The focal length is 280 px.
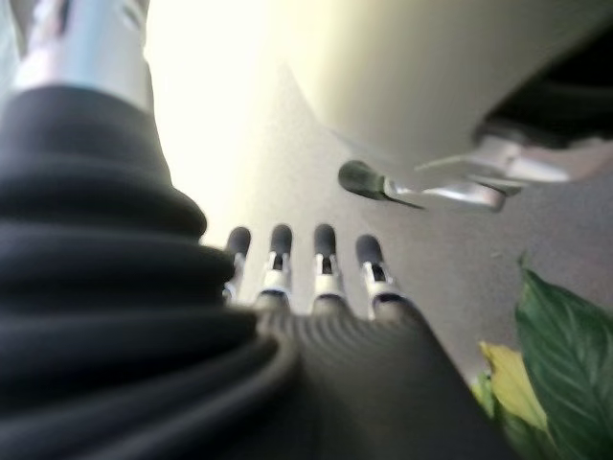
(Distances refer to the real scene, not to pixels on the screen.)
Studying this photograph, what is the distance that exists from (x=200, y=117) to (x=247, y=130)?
126 mm

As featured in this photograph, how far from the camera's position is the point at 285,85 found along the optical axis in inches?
27.83

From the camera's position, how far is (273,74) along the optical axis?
27.85 inches

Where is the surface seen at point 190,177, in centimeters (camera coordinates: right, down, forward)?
(-24.2, -14.1, 74.1)

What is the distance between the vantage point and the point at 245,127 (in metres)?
0.720

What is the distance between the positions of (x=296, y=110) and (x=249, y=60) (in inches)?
6.67

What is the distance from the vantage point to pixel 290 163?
717 millimetres

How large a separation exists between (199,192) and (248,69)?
328mm

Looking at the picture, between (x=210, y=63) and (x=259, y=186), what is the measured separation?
1.072ft

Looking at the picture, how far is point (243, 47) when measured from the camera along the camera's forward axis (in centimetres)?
70.8

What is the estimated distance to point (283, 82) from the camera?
0.707m

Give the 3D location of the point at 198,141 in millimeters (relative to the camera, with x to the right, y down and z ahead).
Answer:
(-218, -233, 735)

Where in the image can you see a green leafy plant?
(559, 334)

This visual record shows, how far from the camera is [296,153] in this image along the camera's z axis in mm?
714

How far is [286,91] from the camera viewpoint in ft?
2.321
